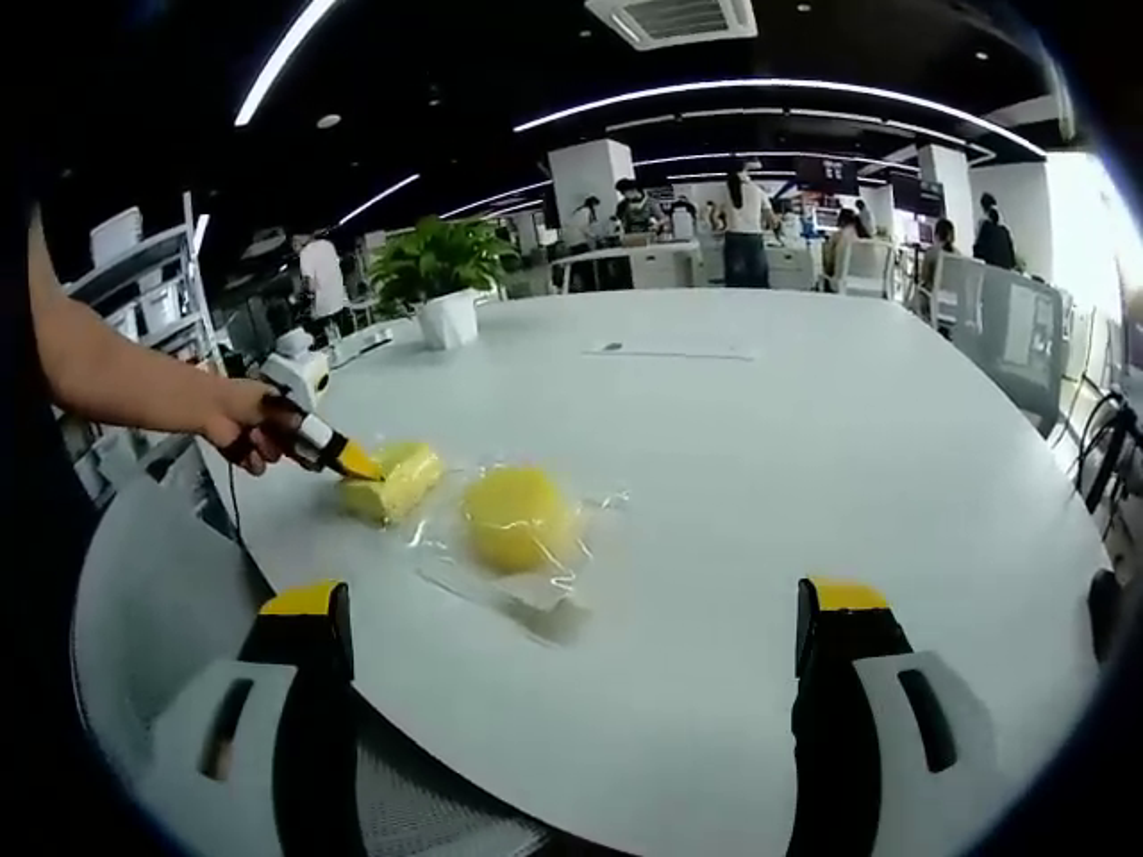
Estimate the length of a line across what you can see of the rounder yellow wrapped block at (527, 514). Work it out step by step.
True size: about 7.5 cm
Edges: (466, 535), (568, 501)
Size in pixels = sqrt((568 - 466)^2 + (535 - 501)^2) = 108 px
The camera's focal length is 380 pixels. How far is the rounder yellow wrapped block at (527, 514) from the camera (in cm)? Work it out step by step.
Distance = focal length * true size / size in pixels = 380 * 7.5 / 108 = 26.4 cm
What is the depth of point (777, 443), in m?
0.322
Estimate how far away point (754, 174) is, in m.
4.426
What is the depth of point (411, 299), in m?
0.797
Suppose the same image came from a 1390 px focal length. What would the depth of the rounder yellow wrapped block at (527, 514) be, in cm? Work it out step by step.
Distance = focal length * true size / size in pixels = 1390 * 7.5 / 108 = 96.5 cm
